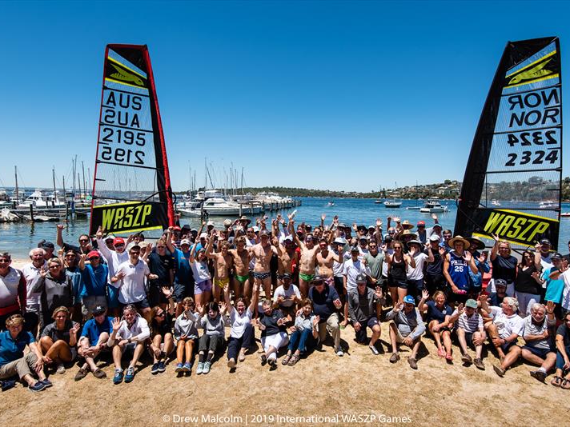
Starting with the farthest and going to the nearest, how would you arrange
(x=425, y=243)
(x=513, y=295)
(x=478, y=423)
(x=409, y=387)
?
(x=425, y=243), (x=513, y=295), (x=409, y=387), (x=478, y=423)

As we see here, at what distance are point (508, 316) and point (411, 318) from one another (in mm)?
1710

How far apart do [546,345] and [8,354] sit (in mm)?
9113

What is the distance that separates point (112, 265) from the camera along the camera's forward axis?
6379 millimetres

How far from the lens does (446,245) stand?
26.6ft

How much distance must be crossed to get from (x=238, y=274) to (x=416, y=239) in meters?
4.73

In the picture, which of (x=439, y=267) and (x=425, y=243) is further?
(x=425, y=243)

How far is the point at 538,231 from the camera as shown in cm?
750

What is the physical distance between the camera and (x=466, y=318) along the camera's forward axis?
5935 mm

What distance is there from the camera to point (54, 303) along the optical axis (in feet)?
18.1

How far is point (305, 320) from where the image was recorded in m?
6.05

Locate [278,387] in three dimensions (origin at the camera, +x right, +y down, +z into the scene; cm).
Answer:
(-11, 281, 496)

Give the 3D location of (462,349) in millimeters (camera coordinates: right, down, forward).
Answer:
(3338, 2559, 5760)

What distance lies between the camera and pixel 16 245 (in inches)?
912

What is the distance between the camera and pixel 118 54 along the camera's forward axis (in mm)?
8313

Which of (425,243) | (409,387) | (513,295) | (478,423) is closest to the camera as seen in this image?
(478,423)

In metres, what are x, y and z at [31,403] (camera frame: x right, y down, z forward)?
(-3.71, 2.79, 4.53)

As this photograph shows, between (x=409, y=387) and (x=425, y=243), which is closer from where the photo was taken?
(x=409, y=387)

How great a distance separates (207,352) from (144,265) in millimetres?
2077

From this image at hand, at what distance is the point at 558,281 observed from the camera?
584 centimetres

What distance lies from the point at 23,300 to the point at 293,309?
4.93 meters

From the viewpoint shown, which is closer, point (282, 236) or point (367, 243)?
point (367, 243)

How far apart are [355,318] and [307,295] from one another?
4.39ft
